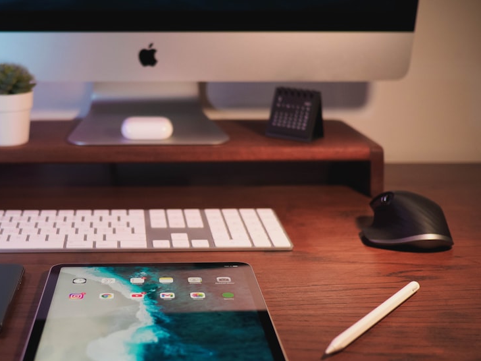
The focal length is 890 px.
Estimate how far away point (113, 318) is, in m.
0.708
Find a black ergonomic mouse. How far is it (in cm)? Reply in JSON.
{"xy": [406, 222], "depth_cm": 84.1}
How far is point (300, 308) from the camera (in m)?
0.739
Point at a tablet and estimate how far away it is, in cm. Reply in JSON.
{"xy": [152, 339], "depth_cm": 68.3}
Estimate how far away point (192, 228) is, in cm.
87.2
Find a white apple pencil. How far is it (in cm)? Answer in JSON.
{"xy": [371, 318], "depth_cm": 71.5}
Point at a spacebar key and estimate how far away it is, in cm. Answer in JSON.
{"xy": [3, 245], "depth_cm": 83.2}
